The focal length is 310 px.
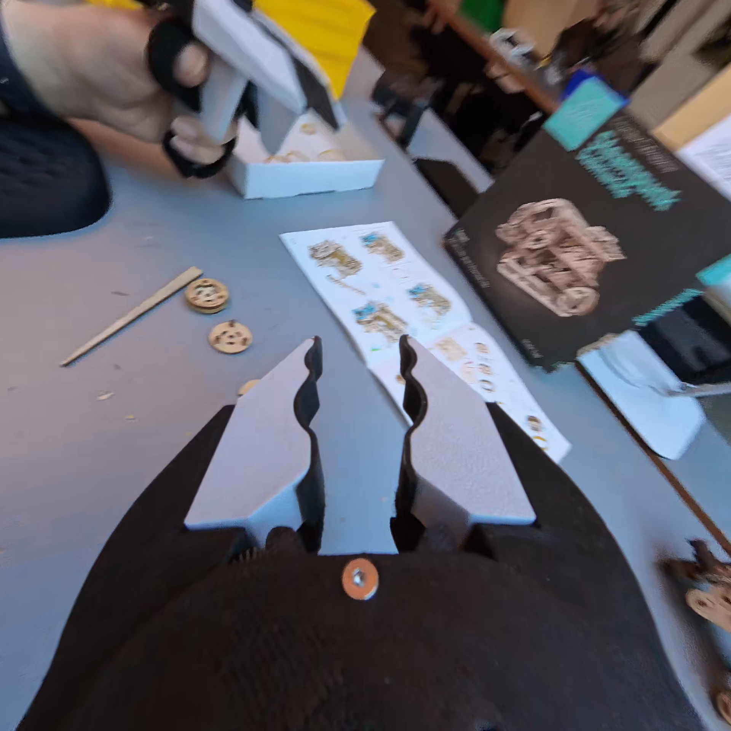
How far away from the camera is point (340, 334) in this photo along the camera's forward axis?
25.5cm

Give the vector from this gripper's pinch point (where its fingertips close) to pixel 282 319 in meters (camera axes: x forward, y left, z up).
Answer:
(0.088, 0.064, 0.023)

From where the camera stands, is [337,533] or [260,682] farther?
[337,533]

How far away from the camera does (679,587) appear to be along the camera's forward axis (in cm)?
25.3

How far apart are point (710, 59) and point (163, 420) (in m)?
4.930

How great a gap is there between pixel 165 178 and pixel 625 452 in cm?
51.0

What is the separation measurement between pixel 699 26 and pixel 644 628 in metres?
4.974

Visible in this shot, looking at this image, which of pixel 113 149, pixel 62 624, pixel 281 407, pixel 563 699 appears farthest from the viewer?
pixel 113 149

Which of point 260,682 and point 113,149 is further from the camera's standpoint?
point 113,149

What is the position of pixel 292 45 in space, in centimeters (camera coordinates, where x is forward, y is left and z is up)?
(18.5, 4.4, 19.3)

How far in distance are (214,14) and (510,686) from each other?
0.246 m

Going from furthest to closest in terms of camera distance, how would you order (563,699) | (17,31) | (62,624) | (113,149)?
(113,149), (17,31), (62,624), (563,699)

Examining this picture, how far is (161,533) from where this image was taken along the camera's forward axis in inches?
2.38

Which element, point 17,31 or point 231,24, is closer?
point 231,24

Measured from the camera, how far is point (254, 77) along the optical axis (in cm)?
14.9

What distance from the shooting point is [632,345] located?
41.4 centimetres

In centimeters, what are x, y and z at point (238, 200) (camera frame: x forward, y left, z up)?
(28.8, 11.9, 15.5)

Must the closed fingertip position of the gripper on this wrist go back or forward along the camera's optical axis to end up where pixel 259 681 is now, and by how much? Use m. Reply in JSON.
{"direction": "back", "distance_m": 0.113}

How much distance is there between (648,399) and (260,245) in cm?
46.8

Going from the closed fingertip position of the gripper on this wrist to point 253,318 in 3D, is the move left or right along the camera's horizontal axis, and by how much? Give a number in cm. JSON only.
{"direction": "left", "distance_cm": 8.3}

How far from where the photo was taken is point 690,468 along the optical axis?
33.9 centimetres

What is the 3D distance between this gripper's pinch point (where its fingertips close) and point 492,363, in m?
0.191

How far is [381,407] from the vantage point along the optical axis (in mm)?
235

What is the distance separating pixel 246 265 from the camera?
0.254 metres

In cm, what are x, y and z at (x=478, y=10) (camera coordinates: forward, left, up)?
(162.1, -59.7, 187.8)

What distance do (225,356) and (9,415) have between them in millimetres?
105

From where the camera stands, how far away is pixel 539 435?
28.0 centimetres
